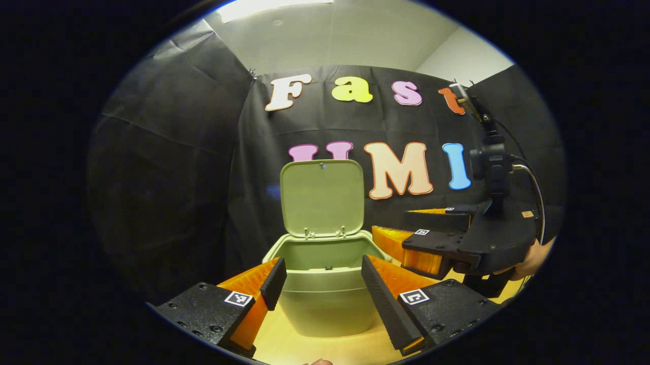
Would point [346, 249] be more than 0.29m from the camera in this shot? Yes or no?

yes

